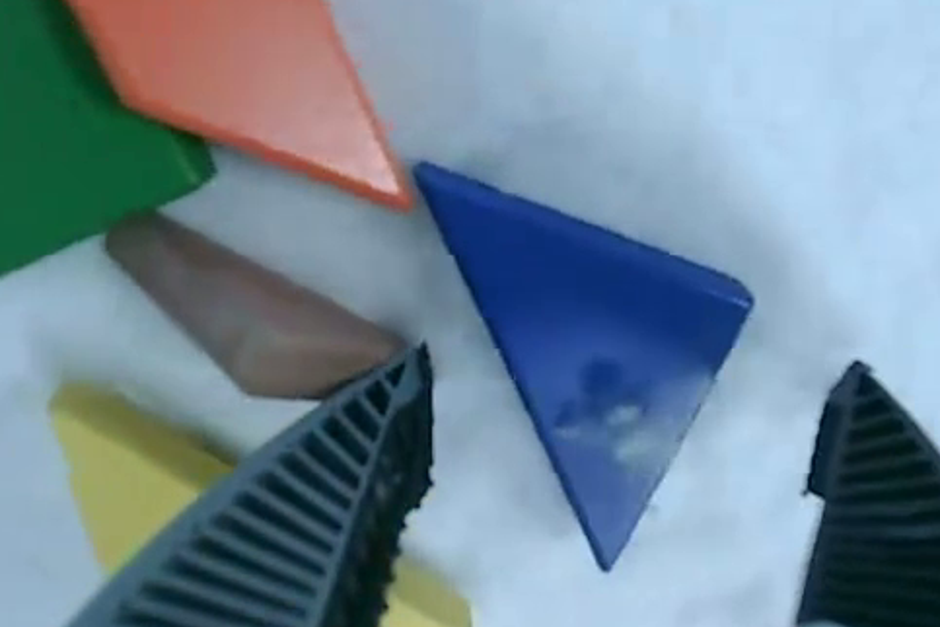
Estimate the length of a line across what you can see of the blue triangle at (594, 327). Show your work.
Physical span ≈ 3.0 cm
Edge pixels: (509, 369), (714, 270)
Span in pixels = sqrt((714 - 509)^2 + (369 - 270)^2) = 228 px
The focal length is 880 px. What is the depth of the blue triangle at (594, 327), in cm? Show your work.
Distance = focal length * physical span / span in pixels = 880 * 3.0 / 228 = 11.6 cm
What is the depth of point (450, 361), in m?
0.123
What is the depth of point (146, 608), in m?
0.080
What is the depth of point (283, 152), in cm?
10.0
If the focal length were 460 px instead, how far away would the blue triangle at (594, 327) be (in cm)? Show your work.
Distance = focal length * physical span / span in pixels = 460 * 3.0 / 228 = 6.1 cm
